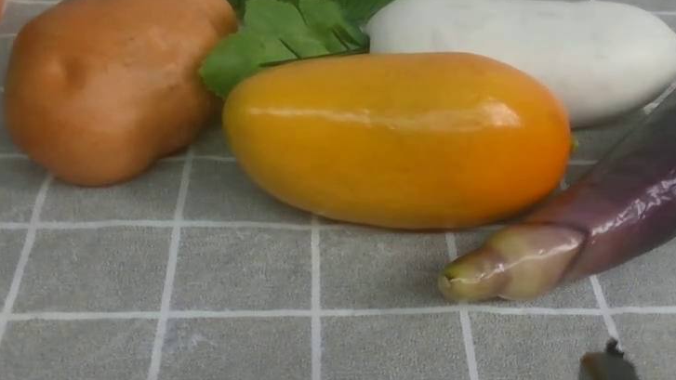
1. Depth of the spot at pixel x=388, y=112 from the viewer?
26.5 cm.
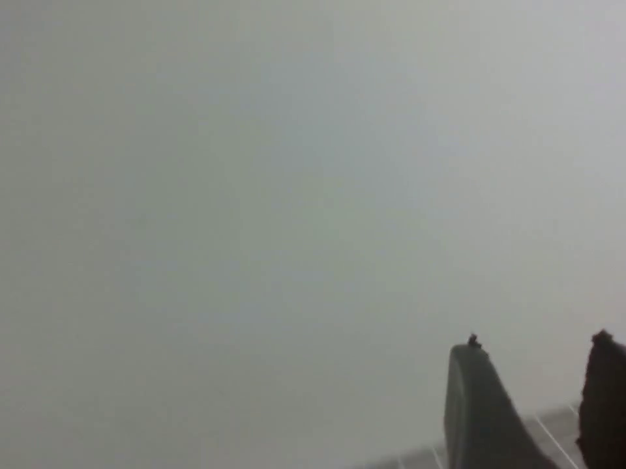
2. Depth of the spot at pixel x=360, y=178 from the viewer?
55.7 cm.
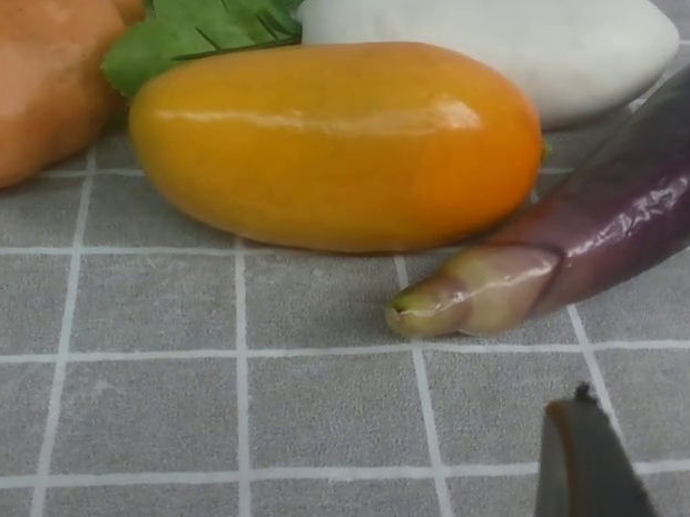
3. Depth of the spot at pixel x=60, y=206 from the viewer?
31.1 cm.
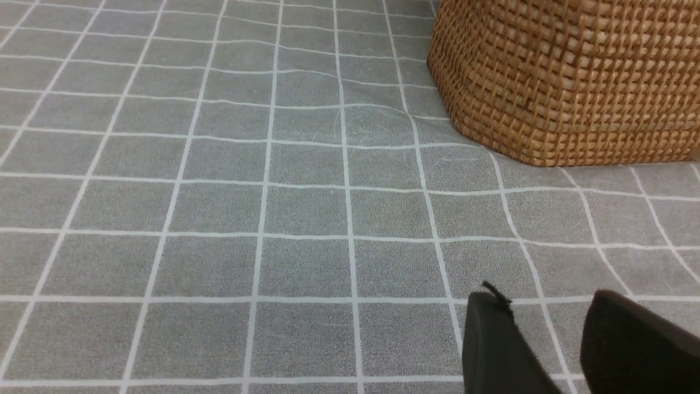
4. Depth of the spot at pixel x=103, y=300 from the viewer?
22.1 cm.
